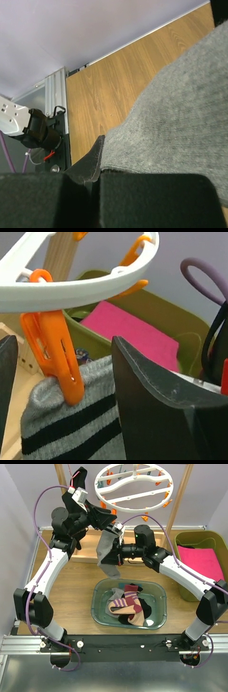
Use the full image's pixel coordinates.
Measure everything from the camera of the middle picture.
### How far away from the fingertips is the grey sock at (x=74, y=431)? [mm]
That's about 60 millimeters.

